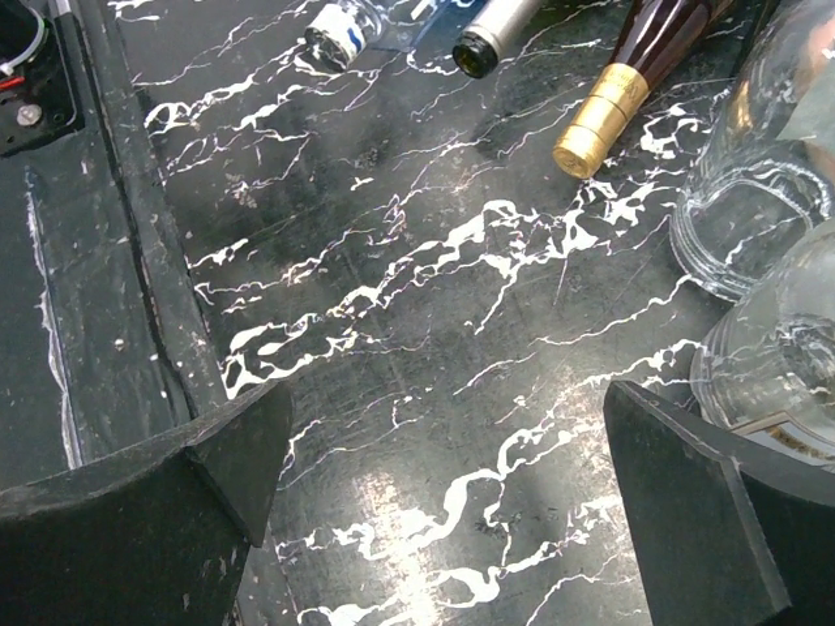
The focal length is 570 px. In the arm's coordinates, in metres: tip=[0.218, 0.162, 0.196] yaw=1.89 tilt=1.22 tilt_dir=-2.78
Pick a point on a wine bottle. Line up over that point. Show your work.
Wine bottle: pixel (667, 25)
Spot straight below the gripper: (486, 459)
Gap right in the picture: about 0.117 m
Gap up in the picture: about 0.238 m
Picture right, in the arm's axes = (cos(yaw), sin(yaw)) = (cos(1.89), sin(1.89)) = (-0.314, 0.949)
Picture up, in the arm's axes = (-sin(yaw), cos(yaw)) = (-0.949, -0.314)
Move = gap right * picture right + gap up * picture up = 0.117 * (-0.314, 0.949) + 0.238 * (-0.949, -0.314) = (-0.263, 0.036) m
Goal = tip + move = (0.218, 0.162) + (-0.263, 0.036) = (-0.045, 0.198) m
Length of the move = sqrt((-0.263)^2 + 0.036^2) = 0.265 m
Lined up to begin with (within 0.02 m)? 0.265 >= 0.02, so no
